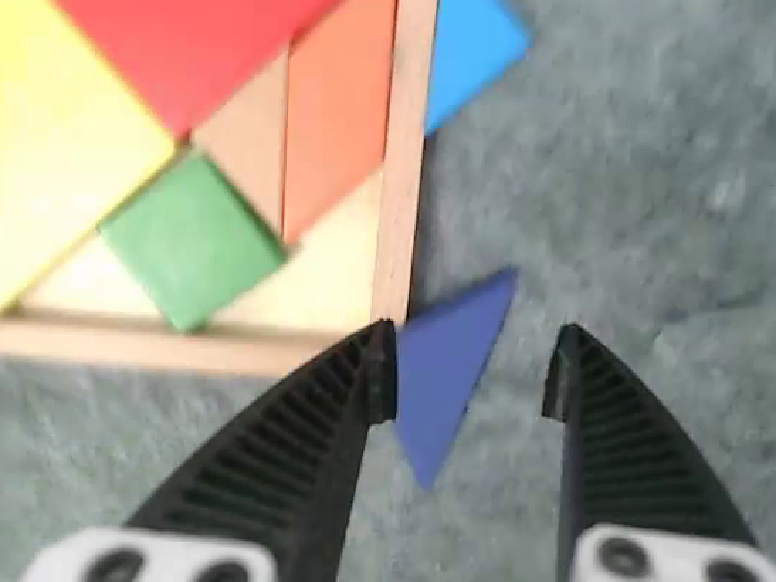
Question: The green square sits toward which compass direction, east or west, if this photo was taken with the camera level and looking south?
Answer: east

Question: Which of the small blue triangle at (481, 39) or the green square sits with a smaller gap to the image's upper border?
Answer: the small blue triangle

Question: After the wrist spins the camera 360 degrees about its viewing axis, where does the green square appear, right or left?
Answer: left

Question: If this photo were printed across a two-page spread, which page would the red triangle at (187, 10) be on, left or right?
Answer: left

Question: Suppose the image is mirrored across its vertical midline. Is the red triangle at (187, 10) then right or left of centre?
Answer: right

